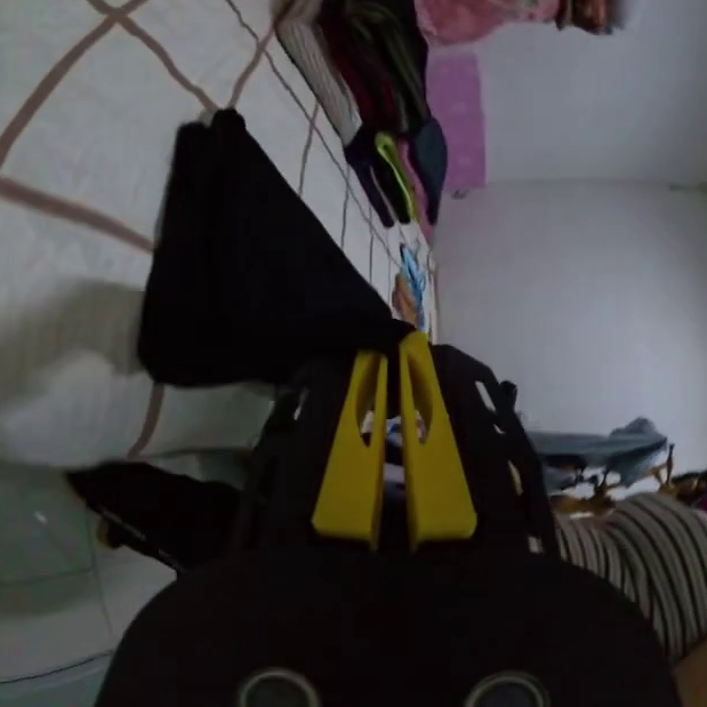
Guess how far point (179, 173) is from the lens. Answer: 8.7 inches
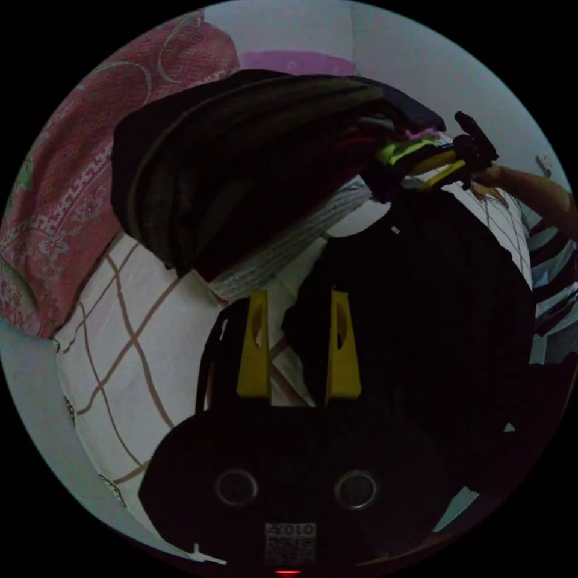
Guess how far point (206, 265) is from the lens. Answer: 6.0 inches
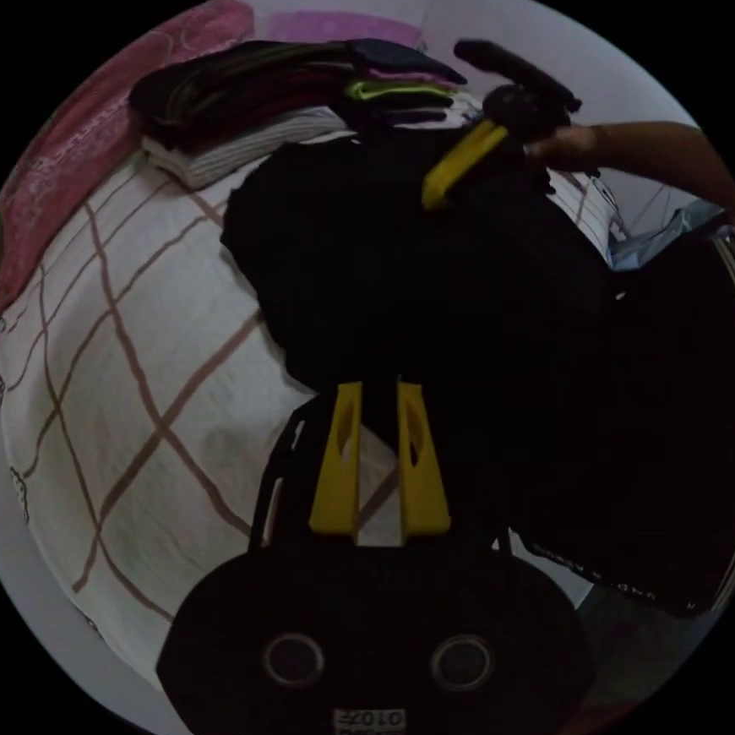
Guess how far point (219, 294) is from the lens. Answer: 9.8 inches
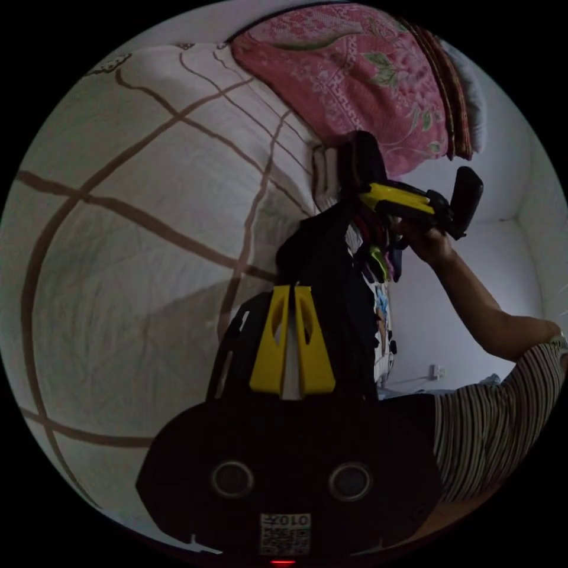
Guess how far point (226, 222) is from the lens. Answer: 8.2 inches
